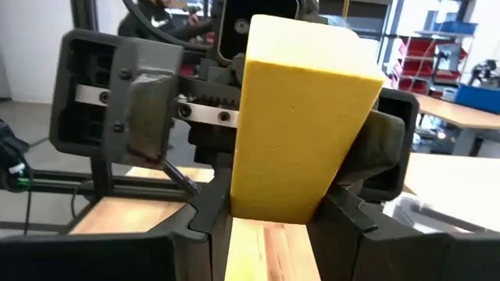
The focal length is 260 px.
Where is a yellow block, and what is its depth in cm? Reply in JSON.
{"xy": [313, 79], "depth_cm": 5.9}
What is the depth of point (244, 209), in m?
0.091
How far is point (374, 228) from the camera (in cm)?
6.1
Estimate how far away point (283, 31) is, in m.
0.070
